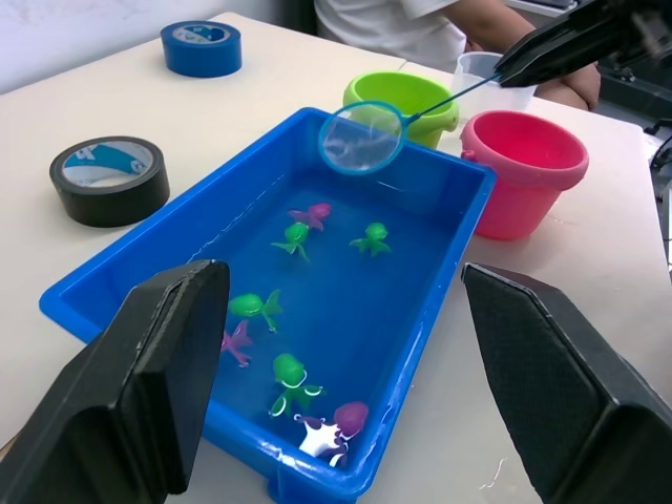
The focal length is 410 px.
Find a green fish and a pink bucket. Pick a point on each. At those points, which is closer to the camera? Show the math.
Green fish: at (248, 305), depth ≈ 28.4 cm
Pink bucket: at (538, 170), depth ≈ 33.6 cm
Depths: 28.4 < 33.6
Closer to the camera: green fish
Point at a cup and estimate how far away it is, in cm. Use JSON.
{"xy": [423, 131], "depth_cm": 38.5}
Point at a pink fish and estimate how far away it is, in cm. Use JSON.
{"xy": [318, 212], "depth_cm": 37.8}
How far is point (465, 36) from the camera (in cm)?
89.1
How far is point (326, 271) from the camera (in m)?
0.329
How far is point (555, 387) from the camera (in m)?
0.064
